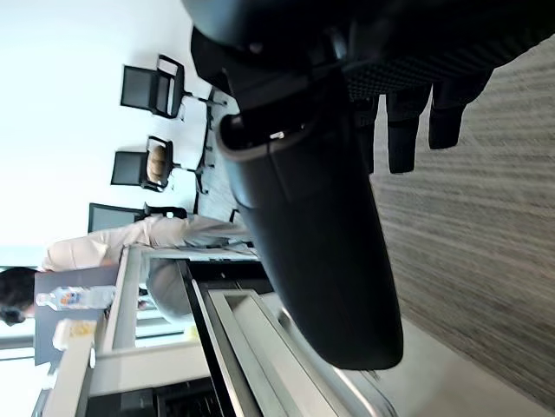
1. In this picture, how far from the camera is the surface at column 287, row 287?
2.5 in
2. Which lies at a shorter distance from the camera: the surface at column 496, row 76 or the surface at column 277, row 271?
The surface at column 277, row 271
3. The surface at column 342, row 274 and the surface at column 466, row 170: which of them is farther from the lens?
The surface at column 466, row 170
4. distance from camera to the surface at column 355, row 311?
2.6 in
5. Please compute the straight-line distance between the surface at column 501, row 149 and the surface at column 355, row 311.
28.1 in
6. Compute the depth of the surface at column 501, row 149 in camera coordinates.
22.9 in
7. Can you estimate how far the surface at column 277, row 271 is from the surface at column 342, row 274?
0.6 in
